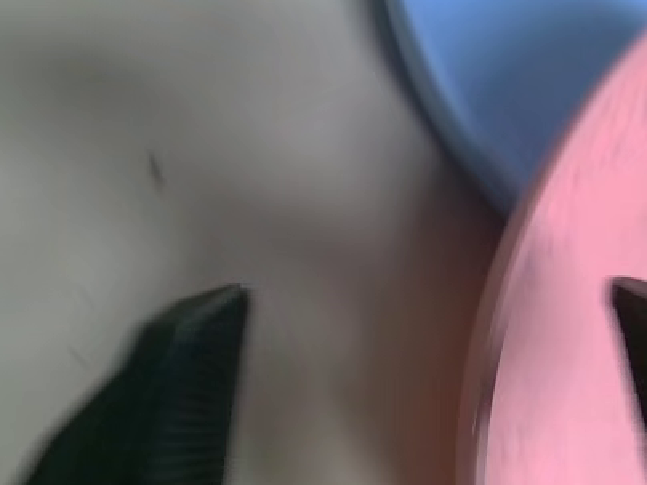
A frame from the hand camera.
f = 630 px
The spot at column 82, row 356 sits 11.9 cm from the camera.
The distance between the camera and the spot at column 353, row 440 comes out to 13.0 cm.
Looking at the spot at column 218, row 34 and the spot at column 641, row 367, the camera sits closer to the spot at column 641, row 367.
